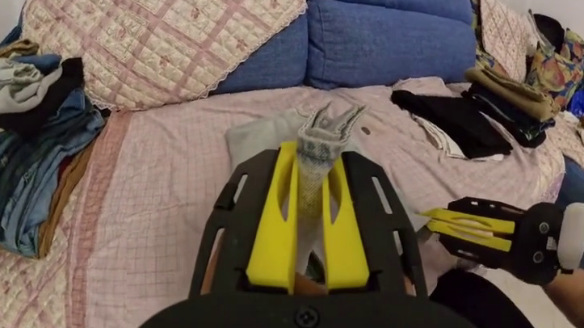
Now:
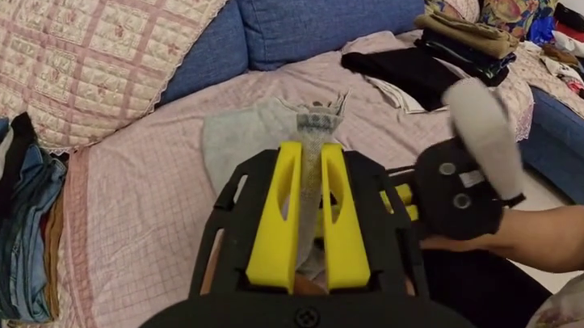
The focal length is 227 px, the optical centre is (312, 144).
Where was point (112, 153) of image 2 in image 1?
[156, 123]
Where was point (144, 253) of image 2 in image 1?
[165, 223]
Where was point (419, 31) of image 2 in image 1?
[467, 84]
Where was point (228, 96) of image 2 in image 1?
[281, 103]
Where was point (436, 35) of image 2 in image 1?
[483, 90]
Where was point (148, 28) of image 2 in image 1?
[223, 19]
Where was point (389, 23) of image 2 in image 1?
[441, 70]
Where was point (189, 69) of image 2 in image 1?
[251, 67]
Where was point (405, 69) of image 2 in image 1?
[450, 115]
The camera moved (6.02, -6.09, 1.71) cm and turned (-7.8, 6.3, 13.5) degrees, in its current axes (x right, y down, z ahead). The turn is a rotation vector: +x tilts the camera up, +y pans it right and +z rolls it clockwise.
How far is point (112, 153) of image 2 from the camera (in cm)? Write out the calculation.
In image 1: (156, 123)
Lens distortion: too large to triangulate
Depth ≈ 68.3 cm
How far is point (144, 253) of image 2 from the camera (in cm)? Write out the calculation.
In image 1: (165, 223)
Lens distortion: too large to triangulate
Depth ≈ 45.4 cm
